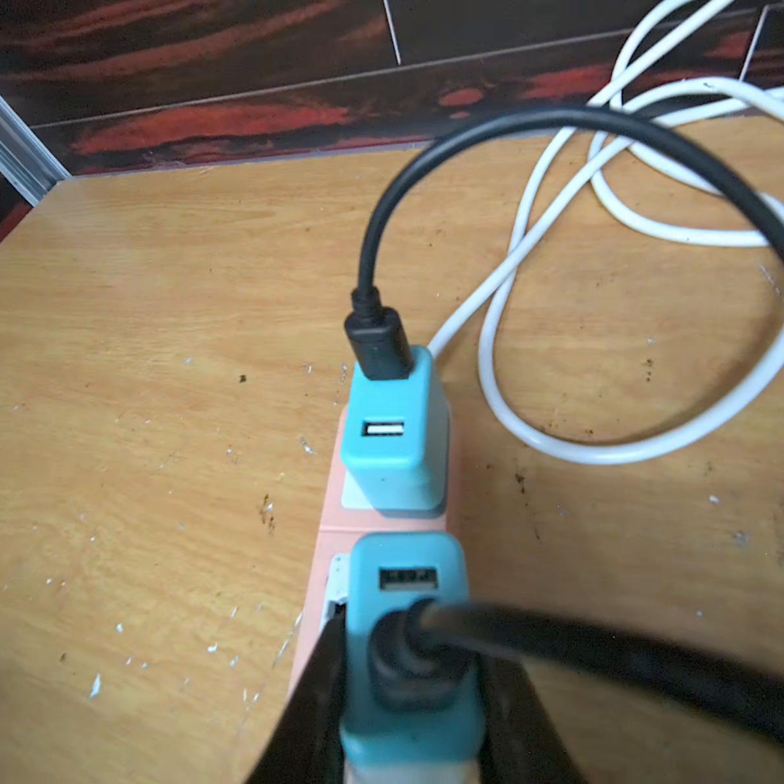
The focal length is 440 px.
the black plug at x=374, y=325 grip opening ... 15 mm.
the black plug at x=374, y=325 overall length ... 26 mm.
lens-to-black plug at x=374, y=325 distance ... 117 mm.
